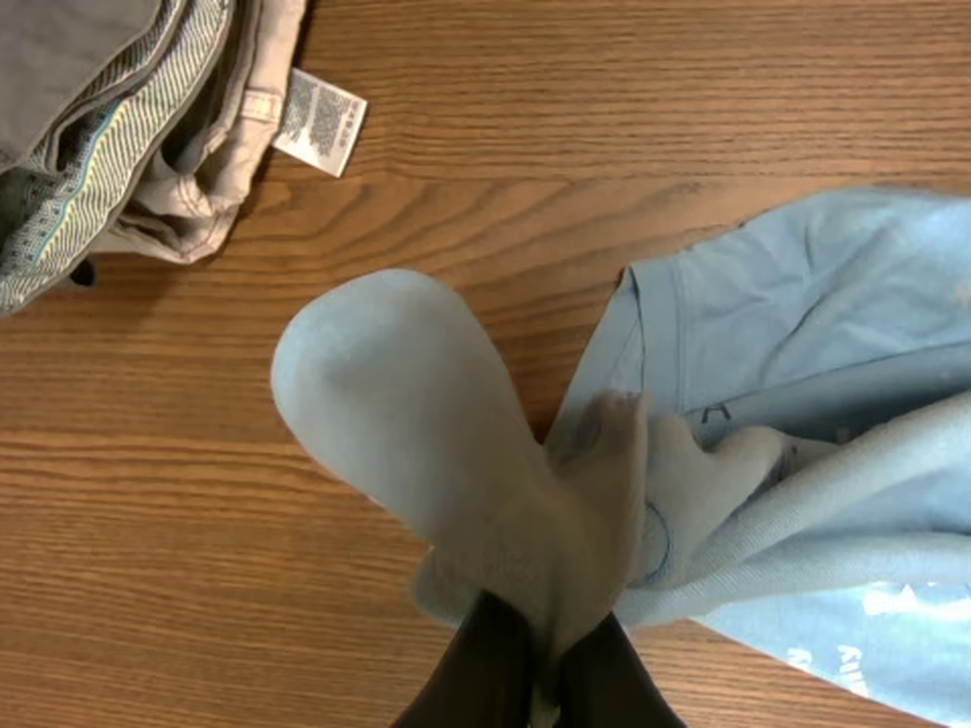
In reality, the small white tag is 0.04 meters wide.
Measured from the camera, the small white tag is 0.30 meters away.
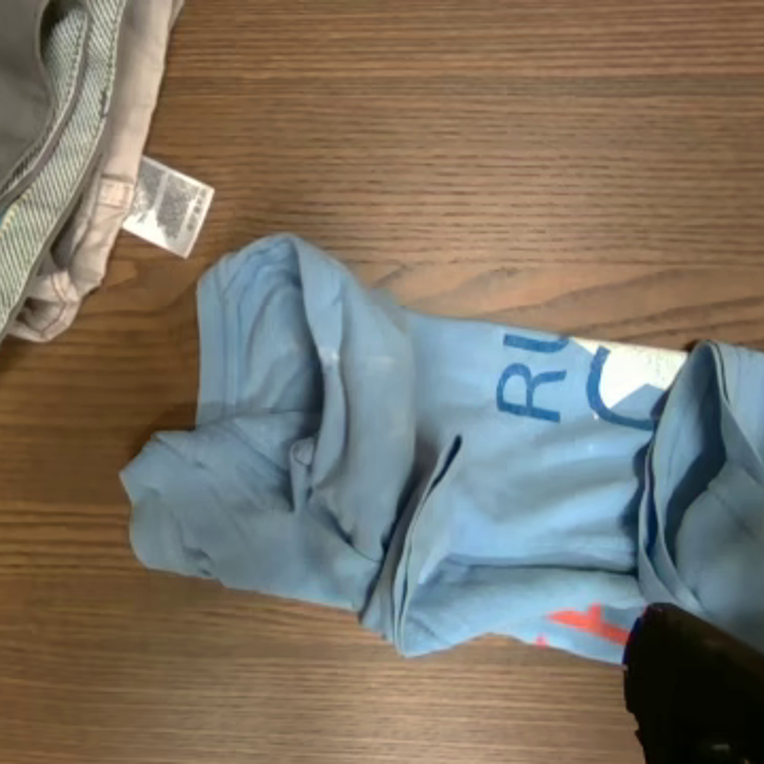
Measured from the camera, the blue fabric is 0.29 meters away.
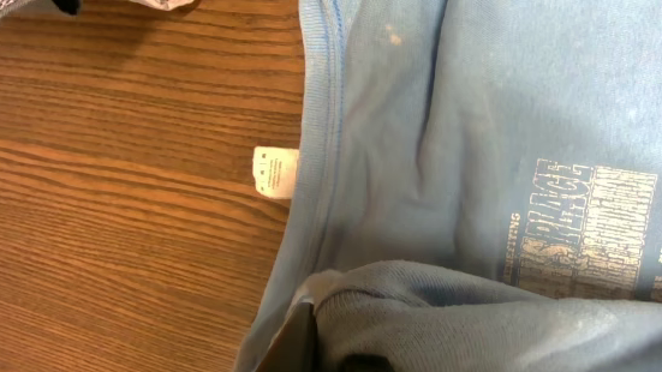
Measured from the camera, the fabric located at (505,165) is 0.18 meters away.
